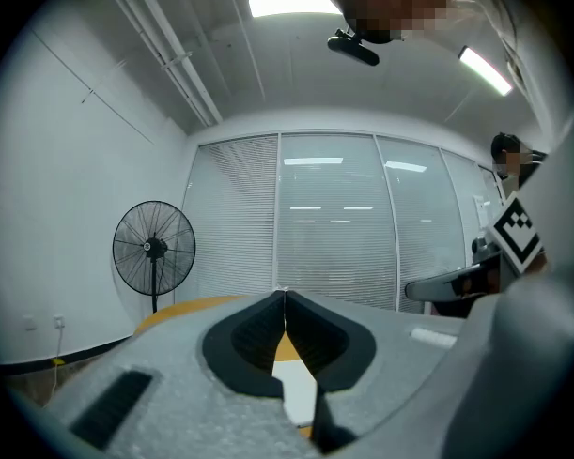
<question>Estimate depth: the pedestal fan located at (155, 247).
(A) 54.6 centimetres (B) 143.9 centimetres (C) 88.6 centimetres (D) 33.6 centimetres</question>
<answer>(C)</answer>
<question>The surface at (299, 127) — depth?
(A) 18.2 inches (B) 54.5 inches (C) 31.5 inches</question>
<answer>(B)</answer>
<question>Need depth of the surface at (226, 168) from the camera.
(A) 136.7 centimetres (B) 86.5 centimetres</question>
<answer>(A)</answer>
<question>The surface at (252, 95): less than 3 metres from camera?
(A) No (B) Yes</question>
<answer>(B)</answer>
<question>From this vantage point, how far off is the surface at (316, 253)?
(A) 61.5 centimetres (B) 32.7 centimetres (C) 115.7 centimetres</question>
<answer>(C)</answer>
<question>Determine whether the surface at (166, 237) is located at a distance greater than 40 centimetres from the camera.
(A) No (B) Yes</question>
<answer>(B)</answer>
